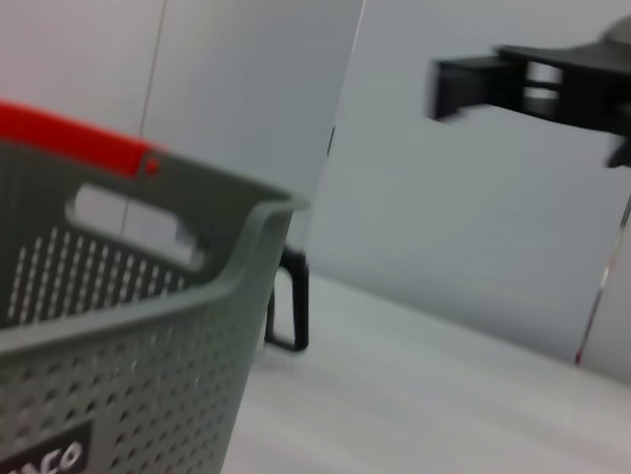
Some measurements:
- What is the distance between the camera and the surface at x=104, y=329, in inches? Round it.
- roughly 10 in
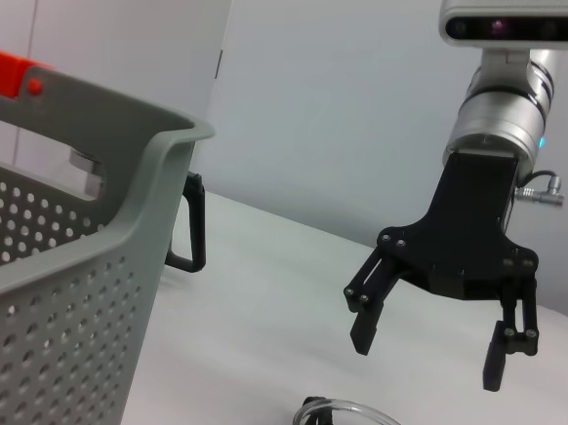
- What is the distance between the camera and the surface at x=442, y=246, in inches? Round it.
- roughly 15 in
